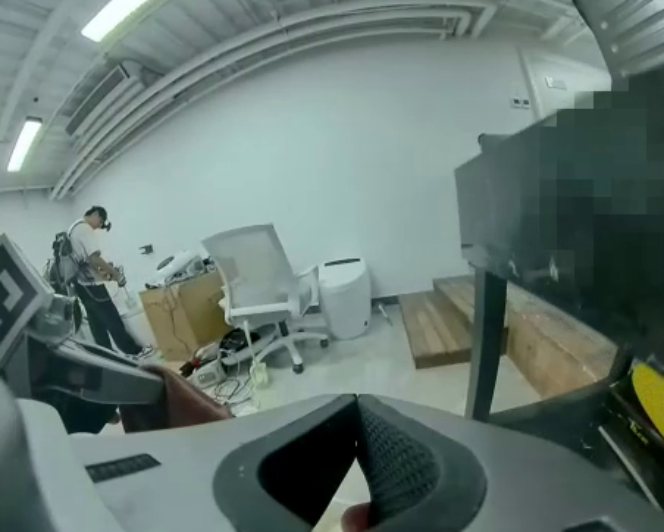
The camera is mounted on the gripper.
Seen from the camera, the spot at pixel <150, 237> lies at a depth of 2.45 metres.
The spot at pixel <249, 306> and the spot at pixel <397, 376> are 0.93 metres apart.
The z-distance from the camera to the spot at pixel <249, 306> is 1.27 metres.
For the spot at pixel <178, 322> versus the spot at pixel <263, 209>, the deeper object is the spot at pixel <263, 209>.
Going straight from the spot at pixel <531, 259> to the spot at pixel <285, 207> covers 2.06 metres.
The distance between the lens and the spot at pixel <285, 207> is 2.05 metres.
